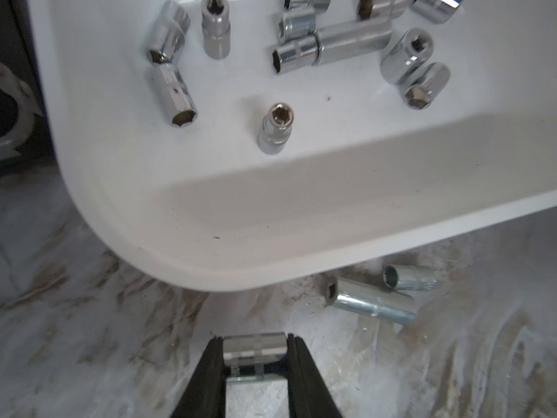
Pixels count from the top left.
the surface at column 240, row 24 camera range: 0.142 meters.
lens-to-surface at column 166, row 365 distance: 0.116 meters.
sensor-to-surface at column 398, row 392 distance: 0.141 meters.
